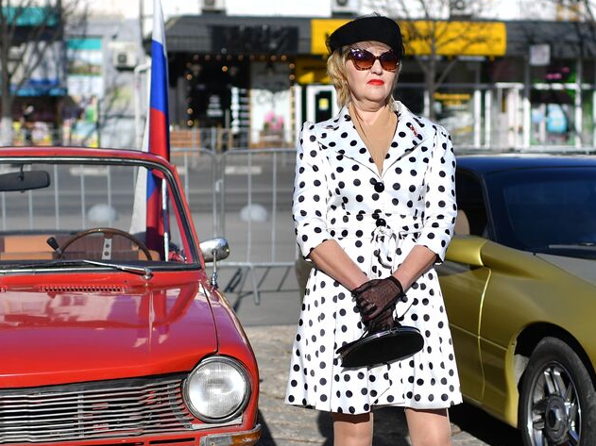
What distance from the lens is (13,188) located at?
6081 millimetres

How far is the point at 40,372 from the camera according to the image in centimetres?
434

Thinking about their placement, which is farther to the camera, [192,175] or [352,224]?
[192,175]

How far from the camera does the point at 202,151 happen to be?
13.7 metres

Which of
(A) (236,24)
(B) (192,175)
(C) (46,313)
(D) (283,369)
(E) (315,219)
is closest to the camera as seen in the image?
(E) (315,219)

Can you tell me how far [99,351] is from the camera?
4.48 m

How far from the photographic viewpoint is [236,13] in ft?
131

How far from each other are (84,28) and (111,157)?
3473 cm

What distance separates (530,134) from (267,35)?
9681 mm

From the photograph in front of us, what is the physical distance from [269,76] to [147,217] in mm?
33586

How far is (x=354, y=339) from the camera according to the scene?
155 inches

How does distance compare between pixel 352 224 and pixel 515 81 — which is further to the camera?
pixel 515 81

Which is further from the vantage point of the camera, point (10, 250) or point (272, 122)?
point (272, 122)

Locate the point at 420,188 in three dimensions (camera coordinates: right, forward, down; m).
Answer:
(0.39, 4.04, -0.11)

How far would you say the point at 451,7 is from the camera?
40701 millimetres

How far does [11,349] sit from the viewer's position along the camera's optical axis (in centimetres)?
448

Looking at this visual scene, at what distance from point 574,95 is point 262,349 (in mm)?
35745

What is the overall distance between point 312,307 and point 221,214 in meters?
8.86

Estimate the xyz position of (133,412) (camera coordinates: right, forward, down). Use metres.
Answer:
(-0.57, 4.43, 0.66)

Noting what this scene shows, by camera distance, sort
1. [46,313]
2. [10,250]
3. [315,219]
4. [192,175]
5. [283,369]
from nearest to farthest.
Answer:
1. [315,219]
2. [46,313]
3. [10,250]
4. [283,369]
5. [192,175]

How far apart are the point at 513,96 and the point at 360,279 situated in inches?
1561

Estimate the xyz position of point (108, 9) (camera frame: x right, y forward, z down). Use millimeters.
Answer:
(-5858, 40095, -6595)

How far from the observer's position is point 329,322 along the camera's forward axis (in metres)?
3.97
